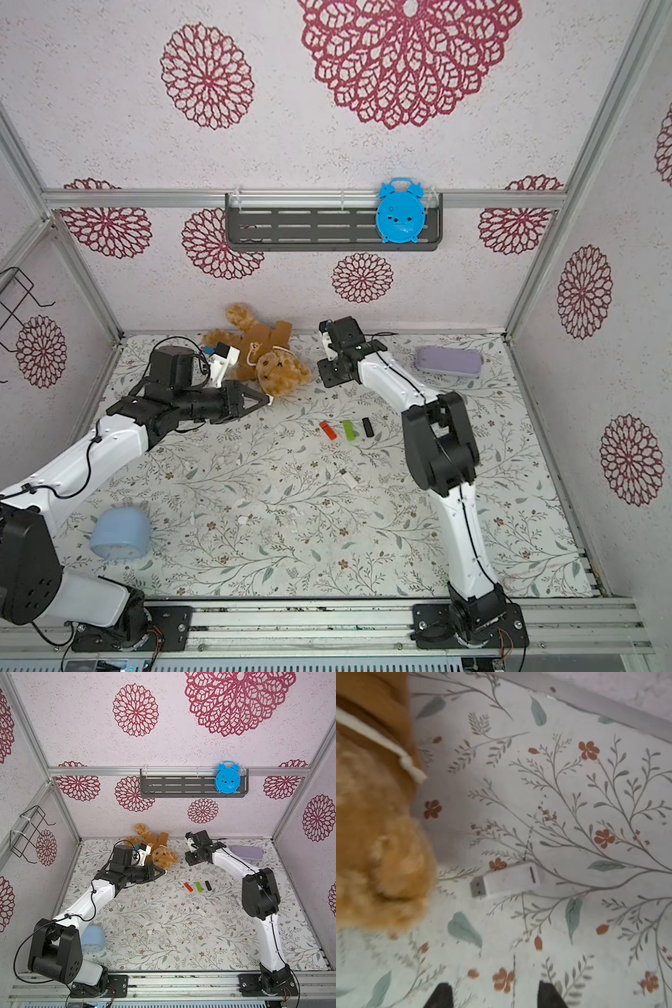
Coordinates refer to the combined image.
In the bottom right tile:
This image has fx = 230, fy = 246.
The Euclidean distance from the gripper fingertips to the white usb drive near (x=505, y=880) is 9.4 cm.
